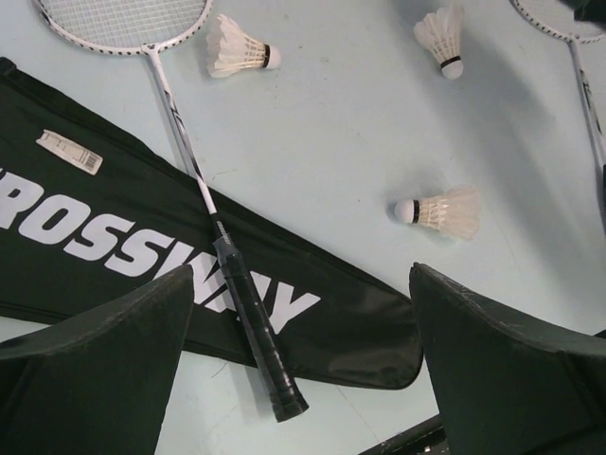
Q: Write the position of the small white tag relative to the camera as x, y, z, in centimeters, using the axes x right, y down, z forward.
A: (-24.4, -8.3, 36.2)
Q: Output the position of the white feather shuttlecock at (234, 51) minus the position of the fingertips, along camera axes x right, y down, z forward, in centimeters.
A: (-7.7, -21.4, 25.4)
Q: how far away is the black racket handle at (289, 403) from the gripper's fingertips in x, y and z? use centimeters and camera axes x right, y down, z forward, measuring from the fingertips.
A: (-1.3, 13.1, 16.7)
